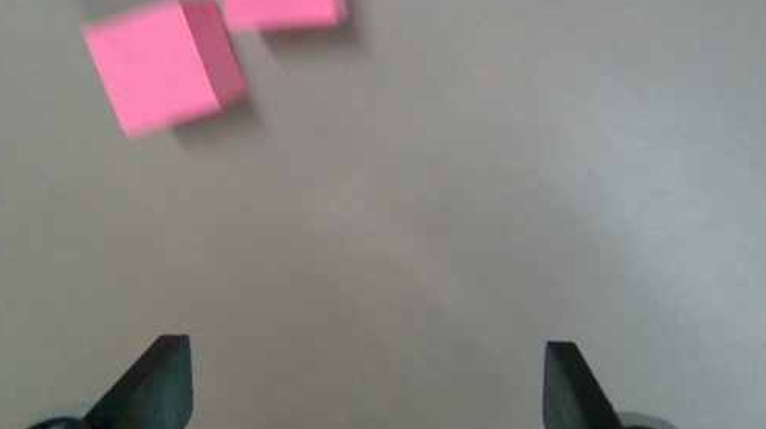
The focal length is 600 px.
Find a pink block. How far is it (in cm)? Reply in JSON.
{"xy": [162, 53], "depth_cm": 33.1}
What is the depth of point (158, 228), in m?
0.420
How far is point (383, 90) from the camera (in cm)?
39.1
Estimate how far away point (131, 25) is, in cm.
32.7
